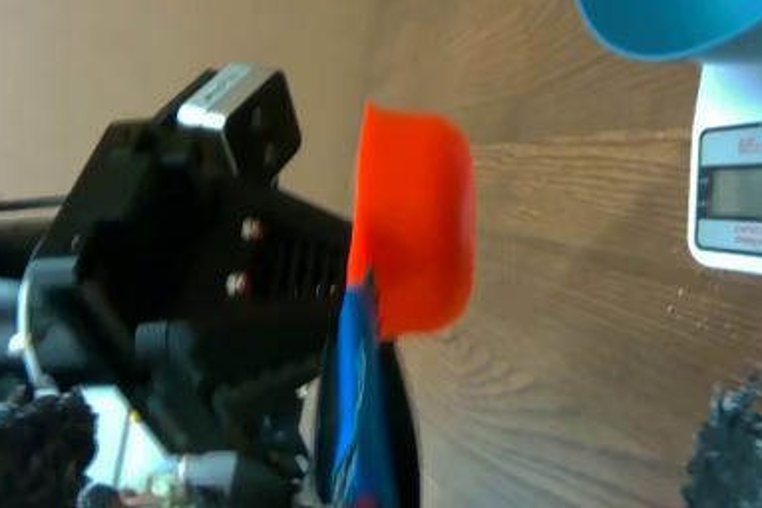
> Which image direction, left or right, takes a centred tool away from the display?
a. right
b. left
b.
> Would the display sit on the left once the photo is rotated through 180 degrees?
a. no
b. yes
b.
